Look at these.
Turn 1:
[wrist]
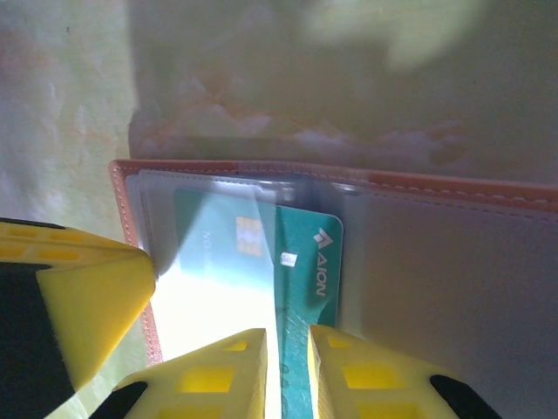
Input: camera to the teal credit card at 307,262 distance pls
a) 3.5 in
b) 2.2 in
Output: a
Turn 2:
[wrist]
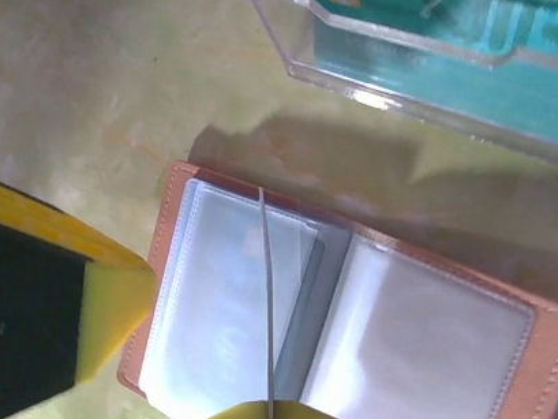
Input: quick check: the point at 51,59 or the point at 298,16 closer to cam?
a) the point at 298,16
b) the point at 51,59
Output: a
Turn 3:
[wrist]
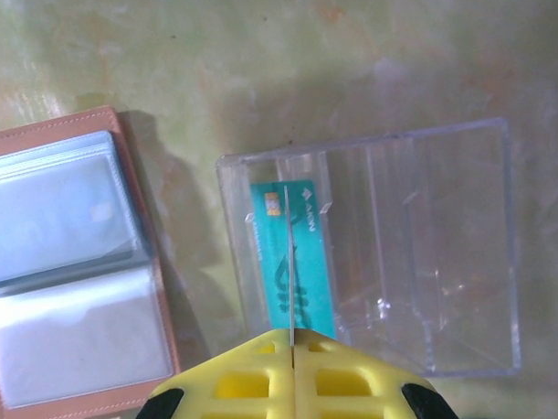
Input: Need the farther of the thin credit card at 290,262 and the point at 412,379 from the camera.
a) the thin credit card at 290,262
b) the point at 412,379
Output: a
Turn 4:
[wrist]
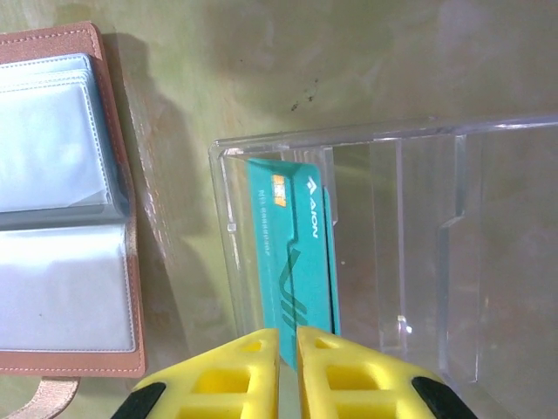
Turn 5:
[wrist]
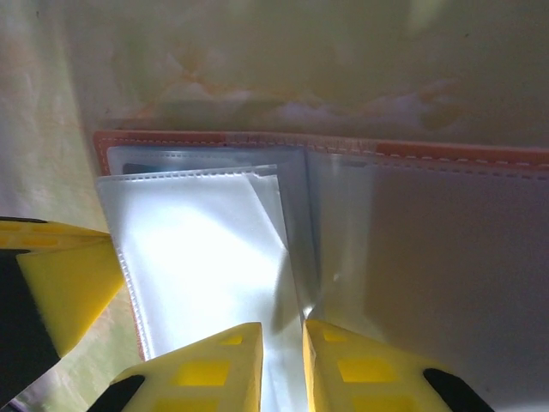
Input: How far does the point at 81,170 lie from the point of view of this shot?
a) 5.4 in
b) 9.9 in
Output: a
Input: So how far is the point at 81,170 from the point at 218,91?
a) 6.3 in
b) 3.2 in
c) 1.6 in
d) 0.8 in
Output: b
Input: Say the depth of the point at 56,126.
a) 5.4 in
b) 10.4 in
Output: a
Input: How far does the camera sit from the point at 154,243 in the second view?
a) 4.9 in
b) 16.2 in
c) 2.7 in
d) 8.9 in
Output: d
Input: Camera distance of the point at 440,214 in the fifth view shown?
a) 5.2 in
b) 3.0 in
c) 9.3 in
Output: b
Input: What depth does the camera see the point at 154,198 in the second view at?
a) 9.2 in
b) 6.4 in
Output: a
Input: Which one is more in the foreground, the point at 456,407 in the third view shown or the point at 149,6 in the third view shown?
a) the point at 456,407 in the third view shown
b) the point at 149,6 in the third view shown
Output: b
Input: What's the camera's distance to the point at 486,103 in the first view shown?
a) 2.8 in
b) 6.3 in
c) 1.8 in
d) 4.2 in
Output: a
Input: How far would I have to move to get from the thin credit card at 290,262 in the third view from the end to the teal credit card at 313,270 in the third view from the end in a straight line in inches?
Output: 0.4 in
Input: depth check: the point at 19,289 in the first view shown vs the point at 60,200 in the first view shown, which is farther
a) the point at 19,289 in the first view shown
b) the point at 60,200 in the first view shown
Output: b
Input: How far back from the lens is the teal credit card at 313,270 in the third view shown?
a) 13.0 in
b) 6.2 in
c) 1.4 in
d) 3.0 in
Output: b
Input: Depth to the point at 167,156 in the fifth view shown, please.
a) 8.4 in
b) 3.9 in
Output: b
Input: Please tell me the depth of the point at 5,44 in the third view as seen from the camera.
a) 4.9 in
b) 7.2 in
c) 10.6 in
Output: b
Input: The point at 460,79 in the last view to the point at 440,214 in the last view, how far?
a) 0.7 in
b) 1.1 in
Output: b
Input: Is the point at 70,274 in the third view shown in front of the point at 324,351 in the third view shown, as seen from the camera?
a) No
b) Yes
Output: a
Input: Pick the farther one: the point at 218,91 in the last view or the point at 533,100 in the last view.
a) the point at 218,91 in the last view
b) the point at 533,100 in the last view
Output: a
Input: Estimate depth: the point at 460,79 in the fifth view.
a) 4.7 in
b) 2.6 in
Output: b
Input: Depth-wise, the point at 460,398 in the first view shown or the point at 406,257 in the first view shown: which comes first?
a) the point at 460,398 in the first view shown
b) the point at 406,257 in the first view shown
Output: a
